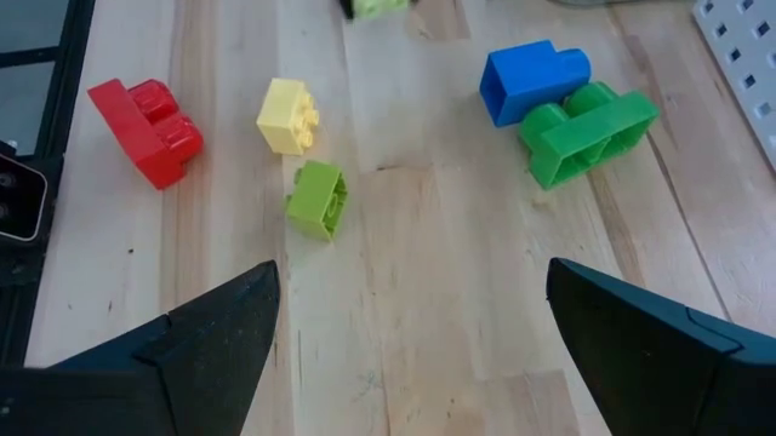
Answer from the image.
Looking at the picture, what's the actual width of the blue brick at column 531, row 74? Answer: 3.6cm
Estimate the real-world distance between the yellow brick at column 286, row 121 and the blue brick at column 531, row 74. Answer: 13.9cm
